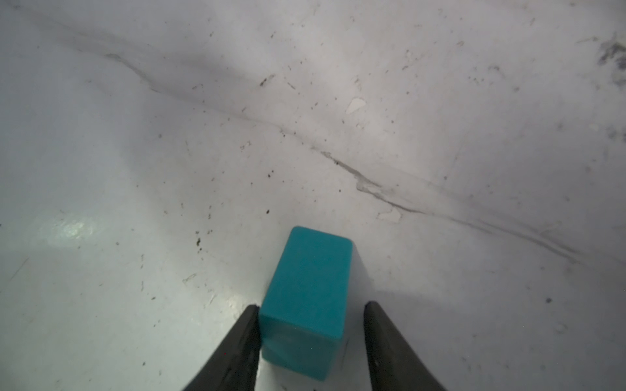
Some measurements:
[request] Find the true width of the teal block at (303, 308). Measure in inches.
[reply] 1.2
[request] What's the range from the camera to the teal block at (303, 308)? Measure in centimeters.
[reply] 7.9
